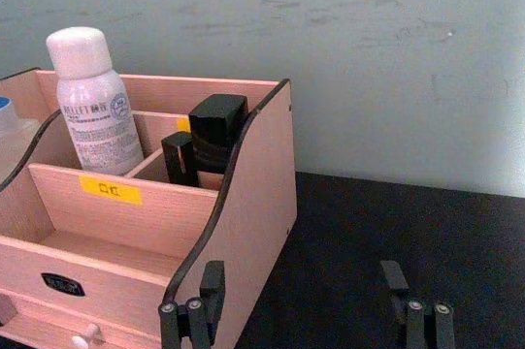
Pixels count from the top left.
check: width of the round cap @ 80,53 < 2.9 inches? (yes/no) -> yes
